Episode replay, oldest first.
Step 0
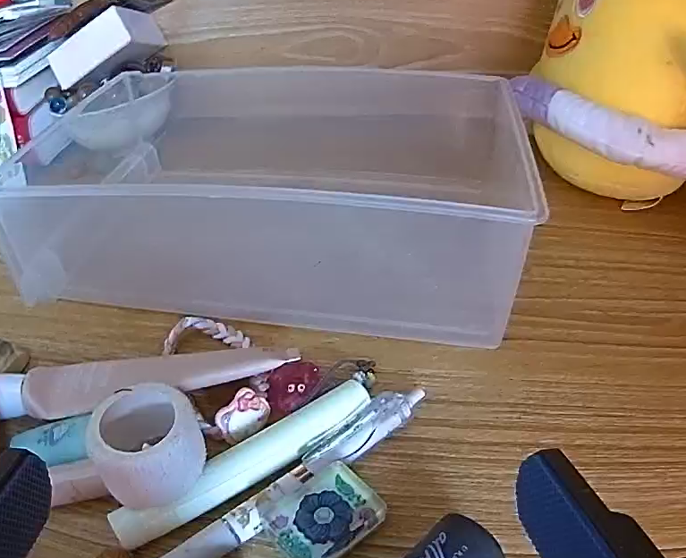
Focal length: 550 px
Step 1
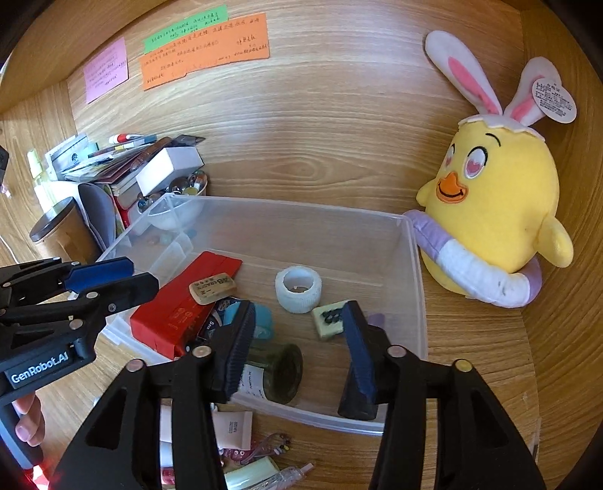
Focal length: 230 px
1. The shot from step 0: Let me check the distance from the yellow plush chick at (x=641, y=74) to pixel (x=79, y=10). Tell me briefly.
Best guess: 38.4 centimeters.
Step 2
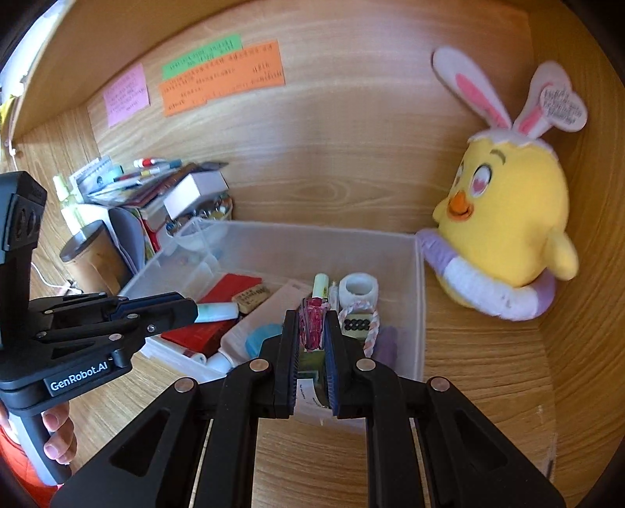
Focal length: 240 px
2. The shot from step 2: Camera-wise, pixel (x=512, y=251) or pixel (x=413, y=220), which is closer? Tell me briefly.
Pixel (x=512, y=251) is closer.
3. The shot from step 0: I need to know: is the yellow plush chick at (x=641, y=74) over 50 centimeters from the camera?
no
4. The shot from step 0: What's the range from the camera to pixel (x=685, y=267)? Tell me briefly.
Close to 28.5 centimeters.
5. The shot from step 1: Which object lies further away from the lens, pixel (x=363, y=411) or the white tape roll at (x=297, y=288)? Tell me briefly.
I'd go with the white tape roll at (x=297, y=288).
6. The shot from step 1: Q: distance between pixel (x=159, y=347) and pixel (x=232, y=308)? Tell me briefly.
~7.3 centimeters
